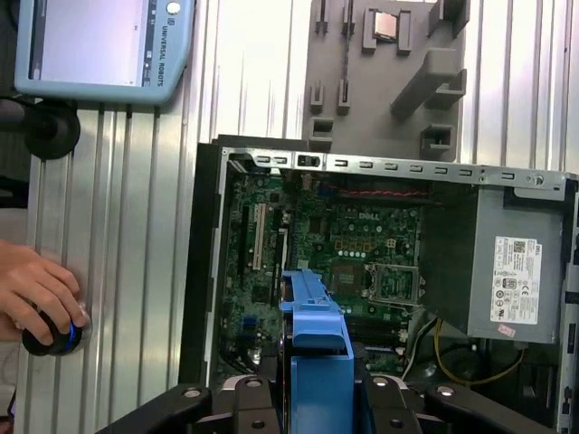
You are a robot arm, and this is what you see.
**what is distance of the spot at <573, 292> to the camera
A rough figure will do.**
31cm

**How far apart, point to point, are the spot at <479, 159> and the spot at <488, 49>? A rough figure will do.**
15cm

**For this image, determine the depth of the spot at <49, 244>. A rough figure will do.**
50cm

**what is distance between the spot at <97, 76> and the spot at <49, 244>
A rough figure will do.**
24cm

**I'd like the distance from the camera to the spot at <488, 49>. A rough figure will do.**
49cm

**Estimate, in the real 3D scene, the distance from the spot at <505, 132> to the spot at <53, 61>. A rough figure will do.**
62cm

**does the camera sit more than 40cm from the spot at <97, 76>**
Yes

